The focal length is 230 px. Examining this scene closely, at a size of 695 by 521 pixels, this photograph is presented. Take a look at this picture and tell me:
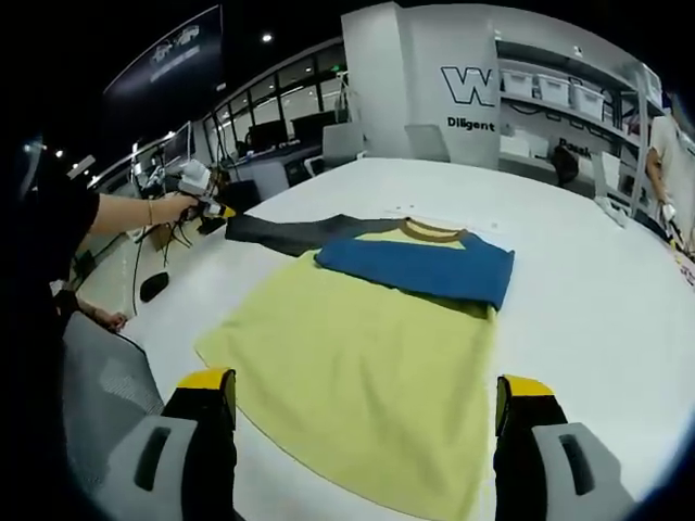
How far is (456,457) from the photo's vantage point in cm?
13.3

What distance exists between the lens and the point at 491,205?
0.511 m

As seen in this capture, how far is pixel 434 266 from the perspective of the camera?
0.332 m

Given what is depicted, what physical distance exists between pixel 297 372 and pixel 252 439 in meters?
0.092

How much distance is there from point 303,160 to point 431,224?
2091 mm

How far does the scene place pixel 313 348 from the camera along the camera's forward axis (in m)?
0.248

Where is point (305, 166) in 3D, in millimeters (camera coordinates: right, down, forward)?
(-555, -1075, 2125)

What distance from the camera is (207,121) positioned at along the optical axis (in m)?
4.281

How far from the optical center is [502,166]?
169.3 centimetres

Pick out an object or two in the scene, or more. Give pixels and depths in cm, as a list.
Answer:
- garment [370,348]: 24.0 cm
- blue sleeve [419,265]: 33.9 cm

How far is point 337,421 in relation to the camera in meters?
0.178

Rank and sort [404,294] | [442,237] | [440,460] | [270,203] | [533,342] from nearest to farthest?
1. [440,460]
2. [533,342]
3. [404,294]
4. [442,237]
5. [270,203]

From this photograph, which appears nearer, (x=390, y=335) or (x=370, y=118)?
(x=390, y=335)

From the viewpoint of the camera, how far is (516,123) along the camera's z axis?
1593 millimetres

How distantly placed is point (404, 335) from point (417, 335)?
0.049ft

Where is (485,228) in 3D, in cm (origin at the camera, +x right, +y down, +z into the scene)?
(26.3, -9.0, 42.1)

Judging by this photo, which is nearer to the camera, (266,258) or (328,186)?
(266,258)

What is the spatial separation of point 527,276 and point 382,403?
11.45 inches
